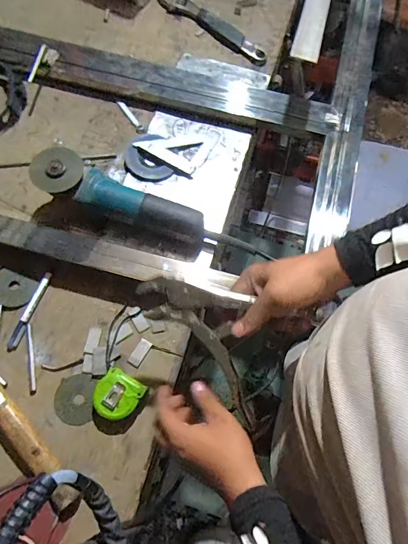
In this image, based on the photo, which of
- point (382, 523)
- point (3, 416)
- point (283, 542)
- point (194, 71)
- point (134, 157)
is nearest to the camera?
point (382, 523)

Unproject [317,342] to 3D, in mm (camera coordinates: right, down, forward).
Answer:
(119, 74, 393)

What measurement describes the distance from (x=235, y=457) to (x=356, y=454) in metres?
0.199

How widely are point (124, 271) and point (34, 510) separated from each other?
31.5cm

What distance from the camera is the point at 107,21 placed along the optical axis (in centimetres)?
74.8

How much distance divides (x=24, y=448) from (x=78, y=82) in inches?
24.25

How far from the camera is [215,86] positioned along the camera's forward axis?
2.283 ft

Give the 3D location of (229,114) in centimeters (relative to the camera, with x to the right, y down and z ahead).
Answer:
(4.7, -28.8, 68.8)

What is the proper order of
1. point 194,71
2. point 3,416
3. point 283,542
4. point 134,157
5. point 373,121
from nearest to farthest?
point 283,542
point 3,416
point 134,157
point 194,71
point 373,121

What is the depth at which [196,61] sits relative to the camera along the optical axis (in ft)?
2.439

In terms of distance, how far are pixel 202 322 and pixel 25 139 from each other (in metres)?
0.498

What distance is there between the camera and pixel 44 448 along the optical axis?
0.501 m

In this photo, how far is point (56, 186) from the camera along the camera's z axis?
56.7 centimetres

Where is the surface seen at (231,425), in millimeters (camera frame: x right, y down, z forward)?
(32, 178, 434)

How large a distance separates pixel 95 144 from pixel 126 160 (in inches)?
2.93

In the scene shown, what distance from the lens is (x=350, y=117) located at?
0.675 m

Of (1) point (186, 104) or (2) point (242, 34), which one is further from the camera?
(2) point (242, 34)

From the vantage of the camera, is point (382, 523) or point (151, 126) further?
point (151, 126)

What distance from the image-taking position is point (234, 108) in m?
0.686

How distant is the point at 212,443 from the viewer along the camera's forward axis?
42.2 cm

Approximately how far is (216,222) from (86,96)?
0.344m

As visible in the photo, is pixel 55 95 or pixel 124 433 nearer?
pixel 124 433

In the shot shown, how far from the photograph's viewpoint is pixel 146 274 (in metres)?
0.563
